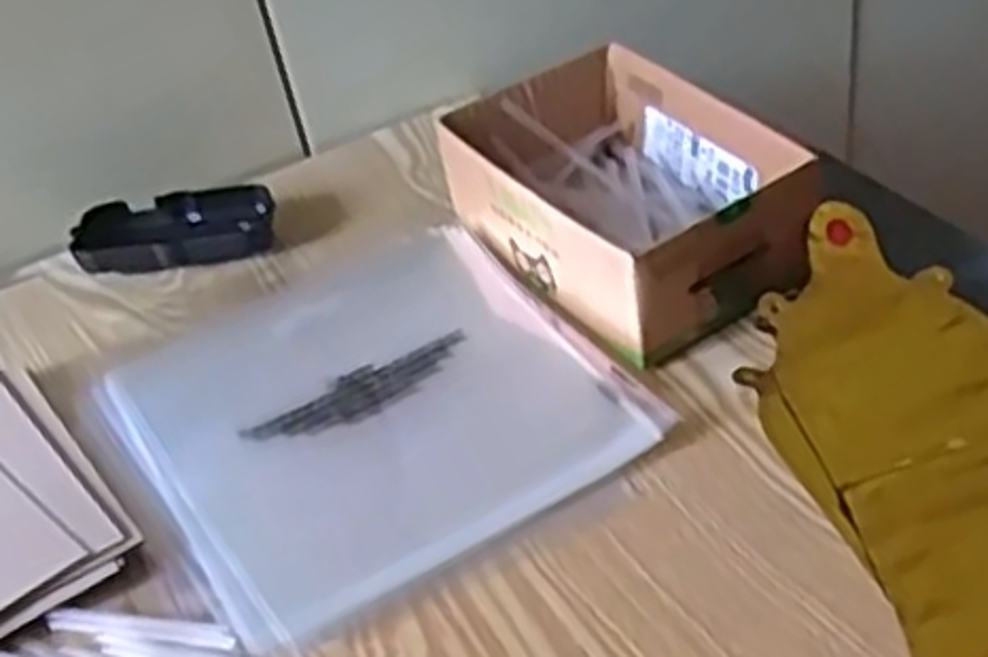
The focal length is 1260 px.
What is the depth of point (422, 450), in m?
0.61
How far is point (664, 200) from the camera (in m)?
0.64
